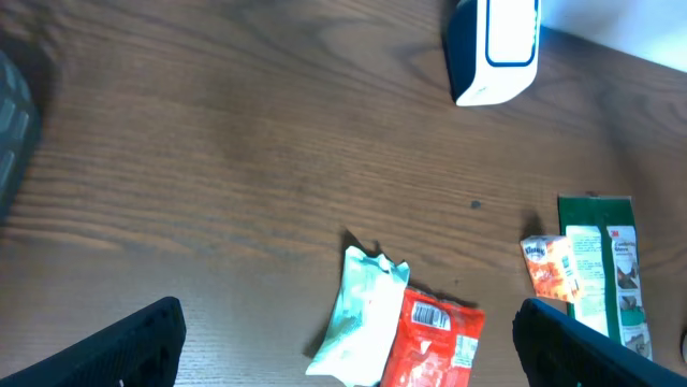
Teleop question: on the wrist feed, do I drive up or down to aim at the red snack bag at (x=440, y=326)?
down
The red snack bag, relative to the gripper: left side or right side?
right
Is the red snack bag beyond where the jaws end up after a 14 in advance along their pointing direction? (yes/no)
no
